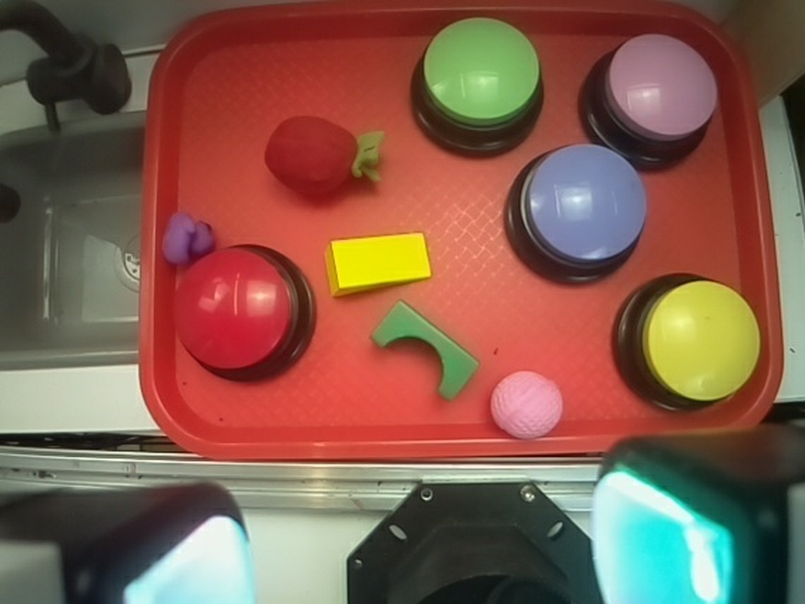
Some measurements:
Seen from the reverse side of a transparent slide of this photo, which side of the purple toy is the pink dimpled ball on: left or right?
left

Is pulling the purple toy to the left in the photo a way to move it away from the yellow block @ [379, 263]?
yes

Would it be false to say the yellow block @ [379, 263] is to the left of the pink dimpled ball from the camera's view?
no

